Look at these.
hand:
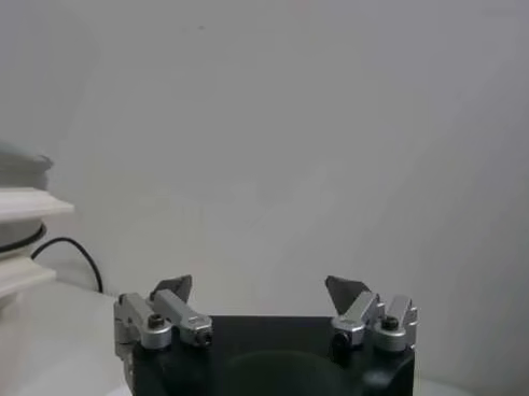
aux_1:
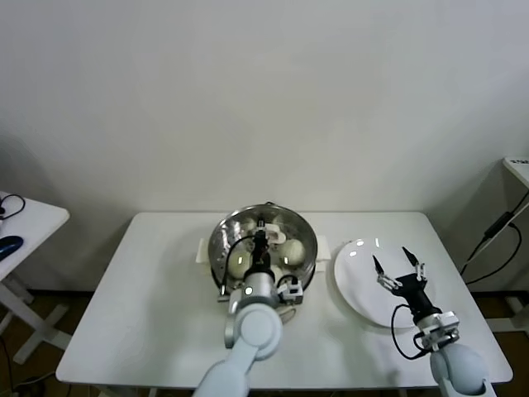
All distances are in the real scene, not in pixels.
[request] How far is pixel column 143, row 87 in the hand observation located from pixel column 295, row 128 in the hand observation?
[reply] 26.0 centimetres
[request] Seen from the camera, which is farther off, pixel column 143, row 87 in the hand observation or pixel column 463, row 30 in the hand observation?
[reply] pixel column 143, row 87 in the hand observation
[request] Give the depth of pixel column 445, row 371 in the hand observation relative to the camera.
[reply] 51.0 centimetres
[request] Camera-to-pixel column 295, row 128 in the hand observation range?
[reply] 54.2 centimetres
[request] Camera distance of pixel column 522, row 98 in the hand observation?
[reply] 48.4 centimetres
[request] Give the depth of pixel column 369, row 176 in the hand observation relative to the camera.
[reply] 52.4 centimetres
